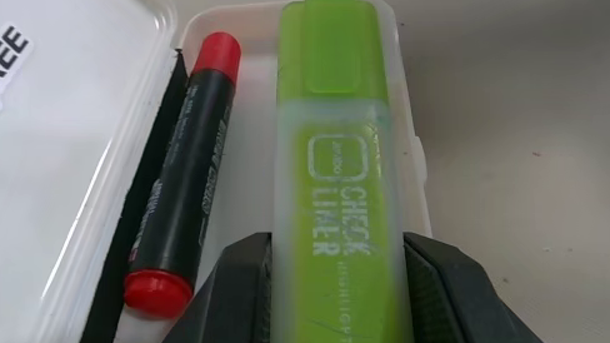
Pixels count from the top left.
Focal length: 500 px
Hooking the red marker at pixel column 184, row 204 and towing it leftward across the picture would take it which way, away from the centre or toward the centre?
Away from the centre
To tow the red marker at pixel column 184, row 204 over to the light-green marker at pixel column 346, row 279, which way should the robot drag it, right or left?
Right
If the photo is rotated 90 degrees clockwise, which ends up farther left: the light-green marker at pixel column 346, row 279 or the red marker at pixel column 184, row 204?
The light-green marker
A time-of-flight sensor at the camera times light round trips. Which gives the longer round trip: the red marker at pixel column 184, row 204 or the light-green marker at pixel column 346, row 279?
The red marker
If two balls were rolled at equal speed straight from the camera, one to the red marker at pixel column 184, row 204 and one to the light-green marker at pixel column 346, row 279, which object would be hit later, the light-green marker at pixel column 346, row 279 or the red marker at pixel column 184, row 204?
The red marker
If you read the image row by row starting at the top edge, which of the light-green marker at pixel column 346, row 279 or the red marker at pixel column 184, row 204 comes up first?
The red marker
